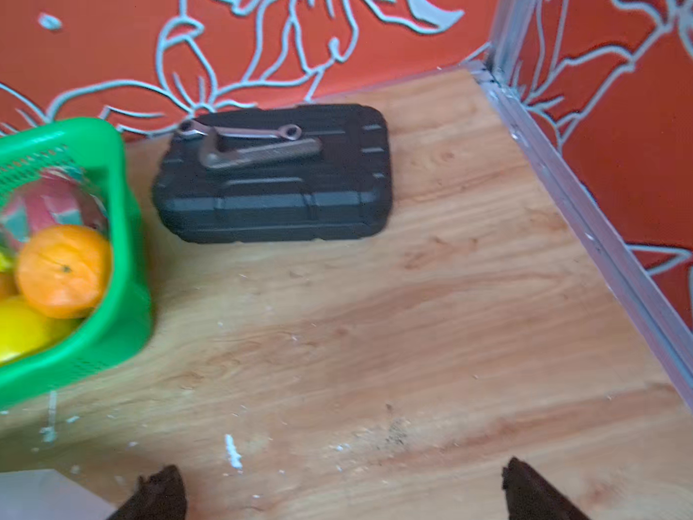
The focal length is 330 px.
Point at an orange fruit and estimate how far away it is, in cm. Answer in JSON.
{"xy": [63, 270], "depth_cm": 26.5}
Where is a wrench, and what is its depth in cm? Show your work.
Pixel: (192, 127)
Opposite edges: (178, 128), (301, 131)
Apparent size = sqrt((301 - 178)**2 + (131 - 128)**2) = 123 px
Real size ~ 14.0 cm
Distance = focal length * real size / apparent size = 330 * 14.0 / 123 = 37.6 cm
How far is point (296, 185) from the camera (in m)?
0.324
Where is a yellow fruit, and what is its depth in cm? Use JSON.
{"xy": [6, 332], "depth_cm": 27.1}
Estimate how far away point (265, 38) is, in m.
0.440
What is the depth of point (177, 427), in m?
0.298
